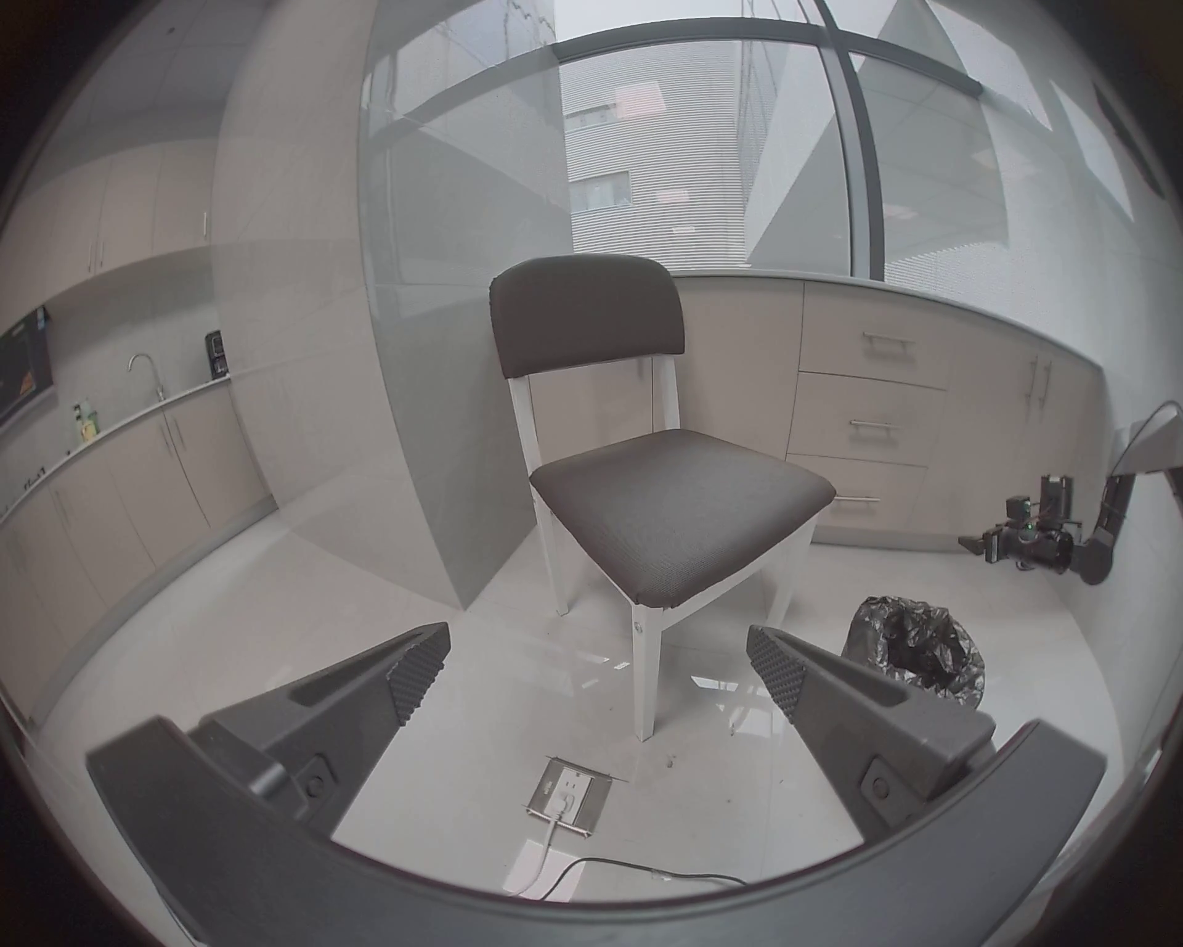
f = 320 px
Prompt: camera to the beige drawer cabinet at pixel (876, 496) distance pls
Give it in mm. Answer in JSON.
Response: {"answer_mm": 741}

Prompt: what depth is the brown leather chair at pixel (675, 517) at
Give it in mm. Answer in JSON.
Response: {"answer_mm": 378}

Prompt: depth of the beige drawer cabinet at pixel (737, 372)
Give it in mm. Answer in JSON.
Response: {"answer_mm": 746}

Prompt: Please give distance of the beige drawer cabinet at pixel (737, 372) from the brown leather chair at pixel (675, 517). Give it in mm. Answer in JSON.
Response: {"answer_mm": 553}

